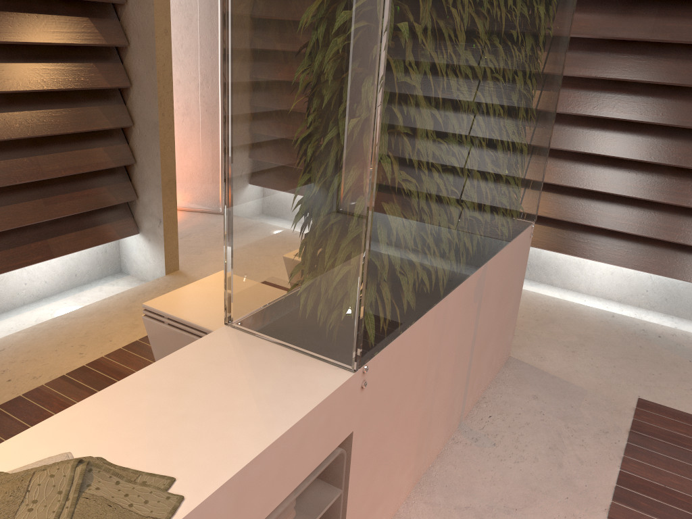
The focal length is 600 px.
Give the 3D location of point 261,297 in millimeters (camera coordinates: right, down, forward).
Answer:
(-185, 82, 1305)

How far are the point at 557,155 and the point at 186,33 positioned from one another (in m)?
2.45

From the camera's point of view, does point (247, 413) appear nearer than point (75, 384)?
Yes

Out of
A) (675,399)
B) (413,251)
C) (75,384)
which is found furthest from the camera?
(675,399)

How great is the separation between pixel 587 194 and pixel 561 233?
0.83 ft

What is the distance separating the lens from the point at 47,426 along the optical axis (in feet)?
3.31

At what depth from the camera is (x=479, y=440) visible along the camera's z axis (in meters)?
2.04

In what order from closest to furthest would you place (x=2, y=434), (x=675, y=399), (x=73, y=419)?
(x=73, y=419) → (x=2, y=434) → (x=675, y=399)

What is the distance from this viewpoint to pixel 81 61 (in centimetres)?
274

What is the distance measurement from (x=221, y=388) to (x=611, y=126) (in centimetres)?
272

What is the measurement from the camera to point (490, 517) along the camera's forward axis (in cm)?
171

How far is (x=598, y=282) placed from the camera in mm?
3467

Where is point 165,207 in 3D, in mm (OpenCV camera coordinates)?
(-926, -266, 3083)

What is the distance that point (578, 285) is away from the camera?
3529 millimetres

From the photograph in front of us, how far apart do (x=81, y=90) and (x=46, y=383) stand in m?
1.40

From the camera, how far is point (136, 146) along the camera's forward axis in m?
3.04

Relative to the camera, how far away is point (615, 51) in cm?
301

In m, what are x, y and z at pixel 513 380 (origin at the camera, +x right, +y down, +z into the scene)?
(0.68, 0.49, 2.42)

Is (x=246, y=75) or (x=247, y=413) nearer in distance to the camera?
(x=247, y=413)

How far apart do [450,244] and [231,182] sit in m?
0.60

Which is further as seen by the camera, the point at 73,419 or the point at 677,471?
the point at 677,471

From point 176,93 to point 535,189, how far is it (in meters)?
2.72

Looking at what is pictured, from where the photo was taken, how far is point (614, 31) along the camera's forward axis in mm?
2941
